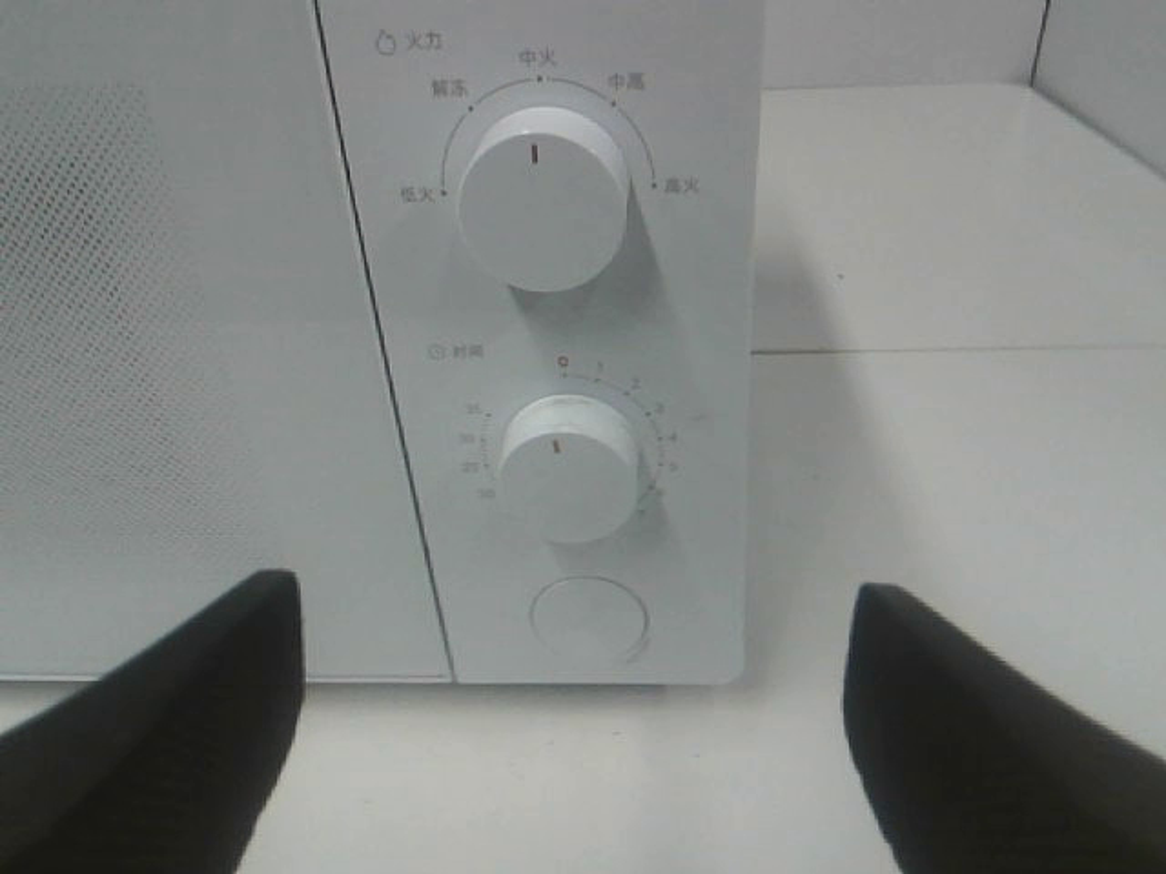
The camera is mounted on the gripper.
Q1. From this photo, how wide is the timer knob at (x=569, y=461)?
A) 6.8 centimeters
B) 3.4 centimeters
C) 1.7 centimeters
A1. B)

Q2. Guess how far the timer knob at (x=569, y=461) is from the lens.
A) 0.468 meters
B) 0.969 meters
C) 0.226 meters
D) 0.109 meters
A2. C)

